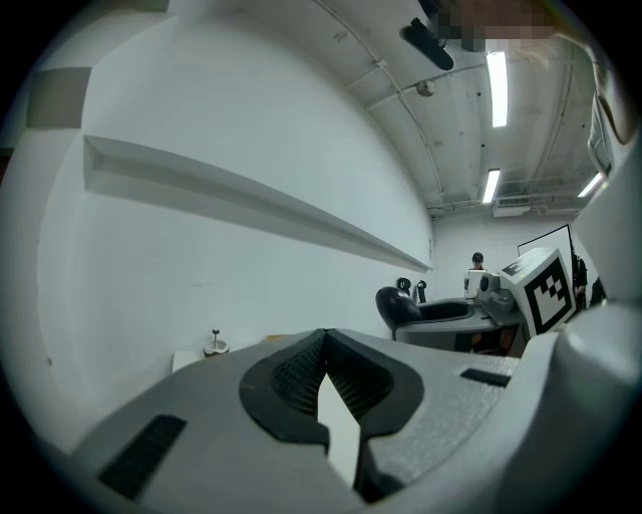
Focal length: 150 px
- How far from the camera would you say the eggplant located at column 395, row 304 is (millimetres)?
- The eggplant located at column 395, row 304 sits about 152 mm away.
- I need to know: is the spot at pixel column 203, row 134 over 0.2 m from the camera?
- yes
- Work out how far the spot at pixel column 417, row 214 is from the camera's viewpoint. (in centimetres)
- I'd estimate 254 cm.
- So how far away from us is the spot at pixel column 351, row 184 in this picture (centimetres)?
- Around 105 cm.
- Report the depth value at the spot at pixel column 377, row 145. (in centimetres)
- I'd say 150 cm.
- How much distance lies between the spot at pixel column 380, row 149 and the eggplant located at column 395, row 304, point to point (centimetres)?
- Approximately 204 cm.
